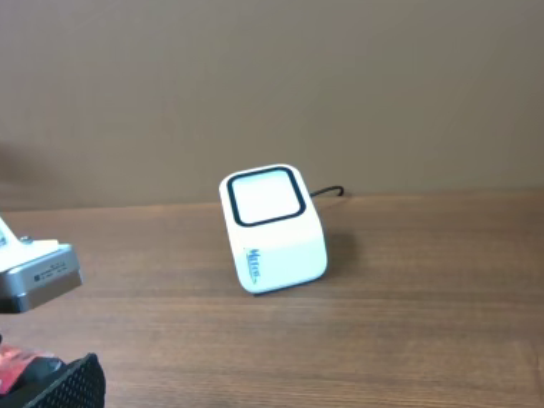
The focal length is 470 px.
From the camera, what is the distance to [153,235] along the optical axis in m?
0.62

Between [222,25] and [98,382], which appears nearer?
[98,382]

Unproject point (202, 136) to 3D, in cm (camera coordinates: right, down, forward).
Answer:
(-9.2, -9.2, 65.5)

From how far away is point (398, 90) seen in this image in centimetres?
55.5

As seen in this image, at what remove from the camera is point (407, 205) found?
57.4 centimetres

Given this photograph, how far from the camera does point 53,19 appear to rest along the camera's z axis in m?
0.63

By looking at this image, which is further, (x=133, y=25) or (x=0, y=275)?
(x=133, y=25)

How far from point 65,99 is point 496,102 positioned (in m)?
0.57

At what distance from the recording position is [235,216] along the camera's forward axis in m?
0.47

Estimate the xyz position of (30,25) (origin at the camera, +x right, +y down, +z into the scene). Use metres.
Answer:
(-0.310, -0.233, 0.647)

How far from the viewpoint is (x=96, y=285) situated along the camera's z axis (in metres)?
0.53

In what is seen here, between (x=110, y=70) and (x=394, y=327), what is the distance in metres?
0.50

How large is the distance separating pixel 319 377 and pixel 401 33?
0.39 metres

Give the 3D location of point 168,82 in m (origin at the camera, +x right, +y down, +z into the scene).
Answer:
(-0.133, -0.159, 0.632)

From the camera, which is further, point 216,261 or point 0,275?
point 216,261

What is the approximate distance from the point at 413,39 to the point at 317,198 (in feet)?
0.79

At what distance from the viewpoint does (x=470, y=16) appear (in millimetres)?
496

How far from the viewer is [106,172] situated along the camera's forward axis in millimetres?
726

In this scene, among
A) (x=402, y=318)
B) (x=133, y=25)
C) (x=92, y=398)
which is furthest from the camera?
(x=133, y=25)

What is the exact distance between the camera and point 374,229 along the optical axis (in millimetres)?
534

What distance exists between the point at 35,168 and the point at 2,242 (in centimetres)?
53.9

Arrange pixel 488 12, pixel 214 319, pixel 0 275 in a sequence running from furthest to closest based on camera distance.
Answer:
1. pixel 488 12
2. pixel 214 319
3. pixel 0 275

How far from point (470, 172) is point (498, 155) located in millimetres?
41
